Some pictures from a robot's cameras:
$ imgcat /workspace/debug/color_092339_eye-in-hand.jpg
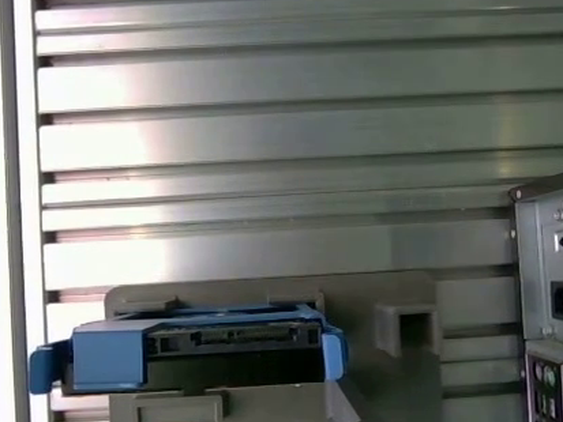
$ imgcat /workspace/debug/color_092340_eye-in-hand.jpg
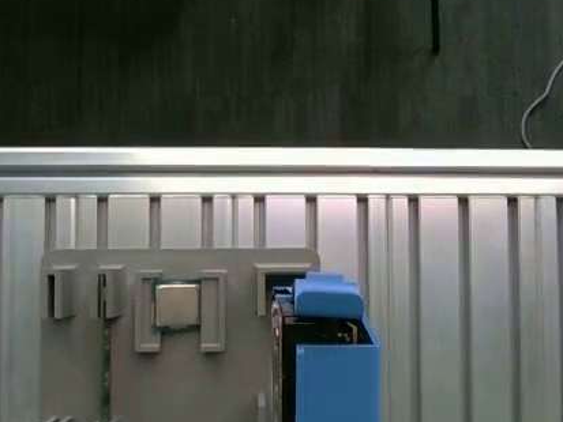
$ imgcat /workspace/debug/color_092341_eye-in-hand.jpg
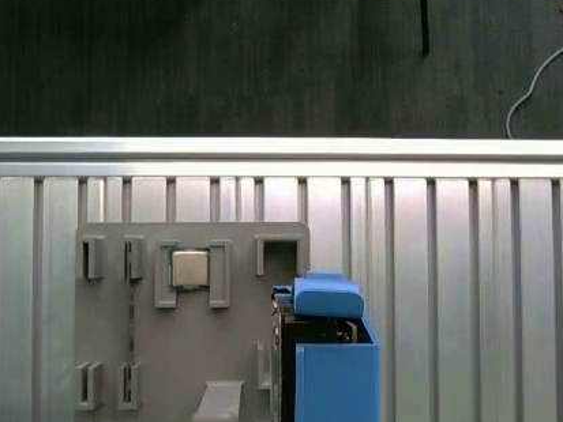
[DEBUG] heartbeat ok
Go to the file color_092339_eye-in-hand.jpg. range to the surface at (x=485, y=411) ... 35.1 centimetres
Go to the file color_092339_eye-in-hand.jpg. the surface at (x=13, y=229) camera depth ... 35.9 centimetres
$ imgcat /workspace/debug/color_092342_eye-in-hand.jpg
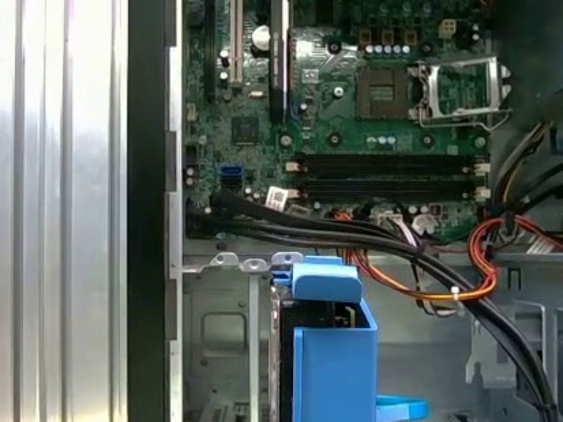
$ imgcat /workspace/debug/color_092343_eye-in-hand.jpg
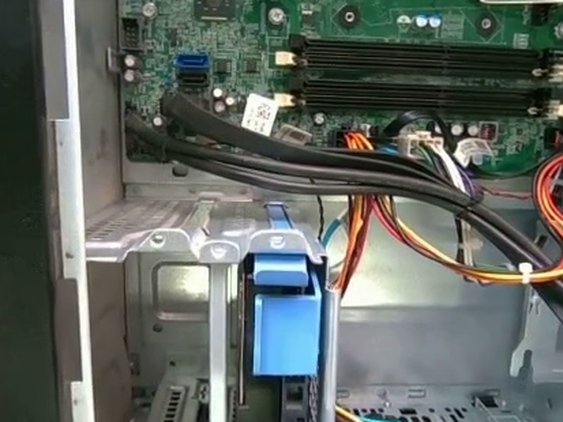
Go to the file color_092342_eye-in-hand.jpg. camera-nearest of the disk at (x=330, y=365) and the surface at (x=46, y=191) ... the disk at (x=330, y=365)
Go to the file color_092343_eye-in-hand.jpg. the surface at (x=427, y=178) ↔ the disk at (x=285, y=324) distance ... 11.4 centimetres
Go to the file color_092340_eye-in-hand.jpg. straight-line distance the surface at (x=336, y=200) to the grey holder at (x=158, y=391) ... 19.6 centimetres
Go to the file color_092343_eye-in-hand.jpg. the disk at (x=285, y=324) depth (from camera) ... 17.0 centimetres
